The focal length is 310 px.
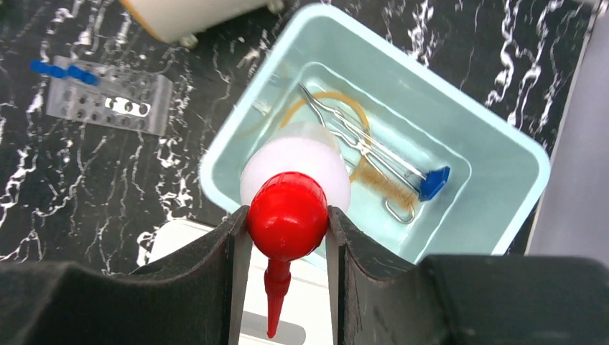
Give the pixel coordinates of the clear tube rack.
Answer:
(108, 96)

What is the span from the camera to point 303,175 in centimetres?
14.6

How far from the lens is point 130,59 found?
0.42 meters

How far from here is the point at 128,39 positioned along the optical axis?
1.376 ft

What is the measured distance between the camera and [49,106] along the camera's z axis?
380 millimetres

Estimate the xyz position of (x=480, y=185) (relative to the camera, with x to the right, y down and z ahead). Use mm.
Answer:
(214, 12, 377)

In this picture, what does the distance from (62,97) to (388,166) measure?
1.402 feet

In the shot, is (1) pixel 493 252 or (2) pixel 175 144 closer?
(1) pixel 493 252

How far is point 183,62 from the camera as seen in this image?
1.389 ft

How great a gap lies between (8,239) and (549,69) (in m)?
0.79

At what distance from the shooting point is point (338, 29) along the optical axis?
0.983 feet

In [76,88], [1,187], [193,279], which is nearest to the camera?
[193,279]

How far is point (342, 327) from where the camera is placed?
0.289 feet

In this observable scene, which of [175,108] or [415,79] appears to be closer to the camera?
[415,79]

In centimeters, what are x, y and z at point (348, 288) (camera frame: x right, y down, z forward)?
(1.1, 2.8, 7.8)

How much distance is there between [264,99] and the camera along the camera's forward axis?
0.32 metres

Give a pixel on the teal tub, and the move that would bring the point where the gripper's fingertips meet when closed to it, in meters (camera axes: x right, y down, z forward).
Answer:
(492, 208), offset (0.213, 0.018, 0.189)

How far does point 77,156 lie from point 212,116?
191 mm

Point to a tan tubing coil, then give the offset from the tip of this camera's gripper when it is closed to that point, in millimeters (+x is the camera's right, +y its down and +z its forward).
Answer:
[323, 100], offset (33, -120, 277)

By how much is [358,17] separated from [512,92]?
0.25m

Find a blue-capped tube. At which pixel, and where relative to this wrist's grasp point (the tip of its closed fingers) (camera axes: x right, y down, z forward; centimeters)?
(62,70), offset (-25.8, -13.2, 18.7)

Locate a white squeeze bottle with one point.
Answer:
(296, 167)
